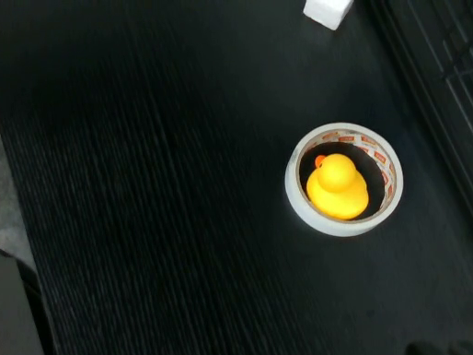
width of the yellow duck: 2.0in.
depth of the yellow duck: 17.2in.
